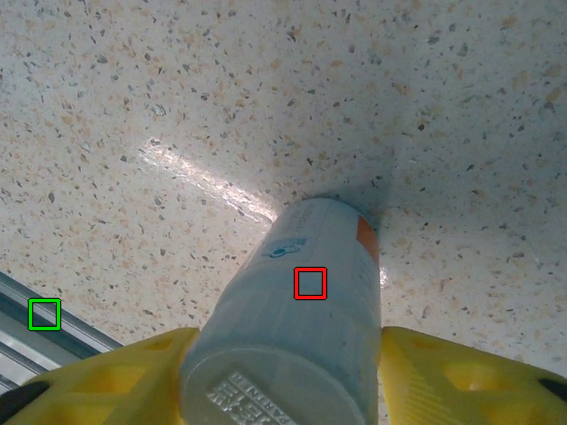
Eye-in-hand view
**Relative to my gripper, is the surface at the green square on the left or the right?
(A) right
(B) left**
(B) left

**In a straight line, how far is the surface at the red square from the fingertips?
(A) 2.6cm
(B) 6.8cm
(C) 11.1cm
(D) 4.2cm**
(A) 2.6cm

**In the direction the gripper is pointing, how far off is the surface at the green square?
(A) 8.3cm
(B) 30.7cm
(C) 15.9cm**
(A) 8.3cm

